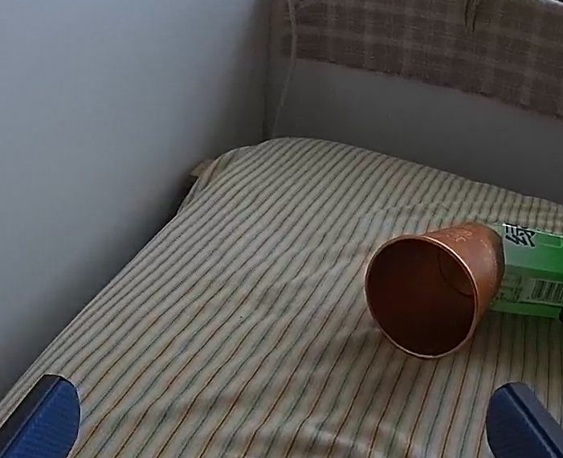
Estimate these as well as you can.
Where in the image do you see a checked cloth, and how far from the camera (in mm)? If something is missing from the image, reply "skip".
column 478, row 33, 493 millimeters
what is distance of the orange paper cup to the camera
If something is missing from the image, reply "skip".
The orange paper cup sits about 300 millimeters away.
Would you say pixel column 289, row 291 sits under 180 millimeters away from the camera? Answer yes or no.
No
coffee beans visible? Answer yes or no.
No
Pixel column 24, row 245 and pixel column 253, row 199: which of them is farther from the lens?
Pixel column 253, row 199 is the more distant one.
